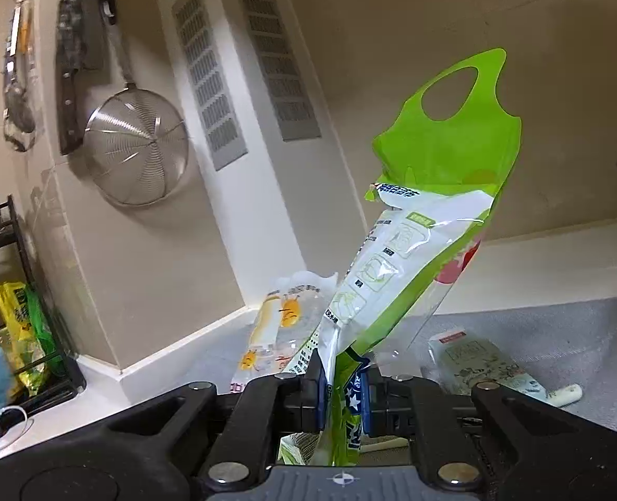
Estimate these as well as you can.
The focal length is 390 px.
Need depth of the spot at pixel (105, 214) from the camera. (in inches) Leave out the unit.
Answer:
18.0
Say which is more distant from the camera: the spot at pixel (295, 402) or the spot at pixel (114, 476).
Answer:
spot at pixel (295, 402)
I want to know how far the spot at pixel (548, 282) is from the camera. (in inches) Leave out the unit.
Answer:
15.7
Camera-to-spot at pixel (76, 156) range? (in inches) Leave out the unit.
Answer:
17.1
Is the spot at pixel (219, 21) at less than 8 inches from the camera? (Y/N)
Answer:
N
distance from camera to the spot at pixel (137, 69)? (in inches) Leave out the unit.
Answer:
20.0
